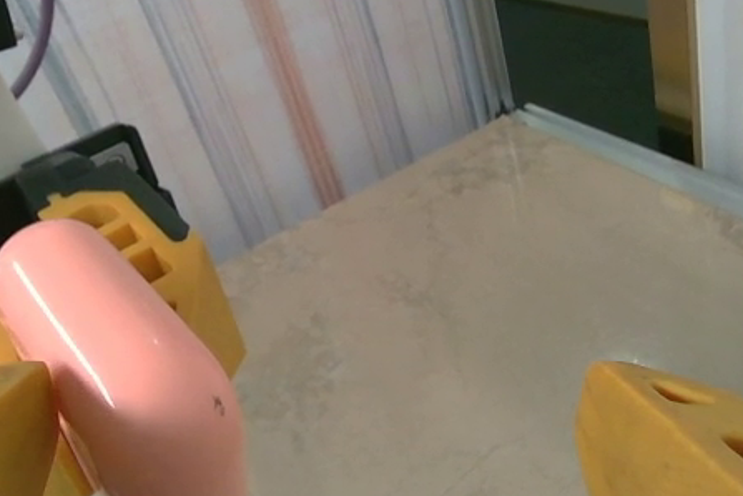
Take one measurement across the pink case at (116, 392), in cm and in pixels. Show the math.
Actual size ≈ 2.3 cm
Endpoints: (64, 426), (198, 341)
Apparent size = sqrt((198 - 64)^2 + (426 - 341)^2) = 159 px
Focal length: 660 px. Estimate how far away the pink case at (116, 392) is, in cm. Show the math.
Distance from the camera = focal length * actual size / apparent size = 660 * 2.3 / 159 = 9.5 cm
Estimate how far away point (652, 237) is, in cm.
55.6
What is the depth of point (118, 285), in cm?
10.4
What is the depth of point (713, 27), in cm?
60.8
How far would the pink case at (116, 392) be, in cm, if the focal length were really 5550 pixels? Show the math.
Distance from the camera = focal length * actual size / apparent size = 5550 * 2.3 / 159 = 80.3 cm
